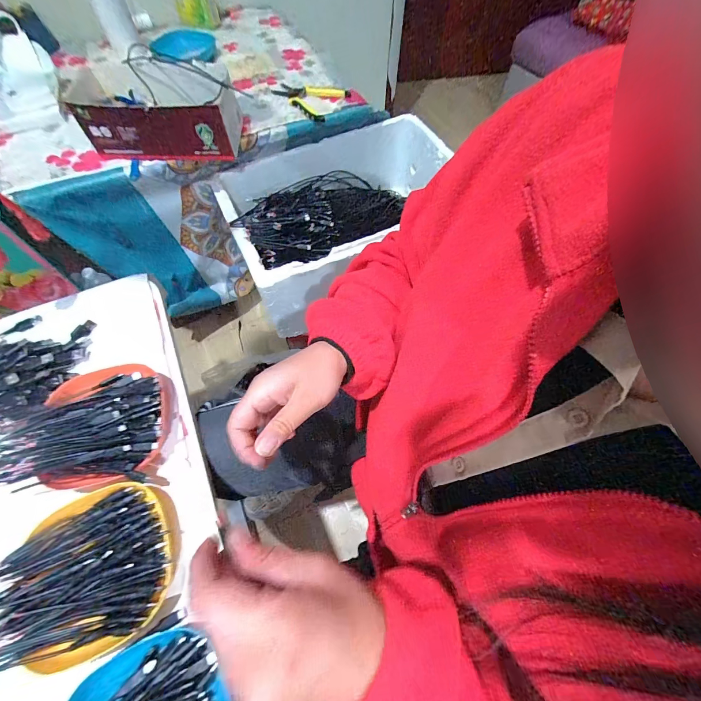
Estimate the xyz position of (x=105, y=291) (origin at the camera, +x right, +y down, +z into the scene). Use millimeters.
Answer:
(-374, -89, 493)

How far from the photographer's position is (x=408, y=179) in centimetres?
90.1

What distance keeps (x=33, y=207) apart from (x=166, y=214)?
0.694ft

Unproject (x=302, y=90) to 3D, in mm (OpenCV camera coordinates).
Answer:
(-105, -565, 700)

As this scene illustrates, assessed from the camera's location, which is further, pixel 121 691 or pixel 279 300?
pixel 279 300

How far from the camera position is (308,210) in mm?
659

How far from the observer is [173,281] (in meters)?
0.83

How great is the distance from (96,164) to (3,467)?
1.756 ft

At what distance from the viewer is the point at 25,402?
395mm

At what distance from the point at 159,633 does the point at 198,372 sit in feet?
2.45

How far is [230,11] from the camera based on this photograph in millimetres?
821

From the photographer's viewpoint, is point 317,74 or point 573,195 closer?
point 573,195

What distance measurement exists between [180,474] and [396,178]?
865 mm

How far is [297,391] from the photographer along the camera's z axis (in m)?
0.28

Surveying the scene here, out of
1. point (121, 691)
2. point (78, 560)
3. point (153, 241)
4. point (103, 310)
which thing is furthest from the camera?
point (153, 241)

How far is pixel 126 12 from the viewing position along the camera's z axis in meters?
0.72

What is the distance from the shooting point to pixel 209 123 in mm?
546

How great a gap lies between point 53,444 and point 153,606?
19.8 cm

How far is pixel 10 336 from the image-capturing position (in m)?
0.45

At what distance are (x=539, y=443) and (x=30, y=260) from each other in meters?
1.00

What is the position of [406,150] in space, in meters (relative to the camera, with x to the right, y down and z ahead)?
(0.145, -0.518, 0.834)

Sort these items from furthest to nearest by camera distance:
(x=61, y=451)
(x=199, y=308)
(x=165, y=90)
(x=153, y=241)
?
(x=199, y=308), (x=153, y=241), (x=165, y=90), (x=61, y=451)

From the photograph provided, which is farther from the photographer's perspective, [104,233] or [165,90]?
[104,233]
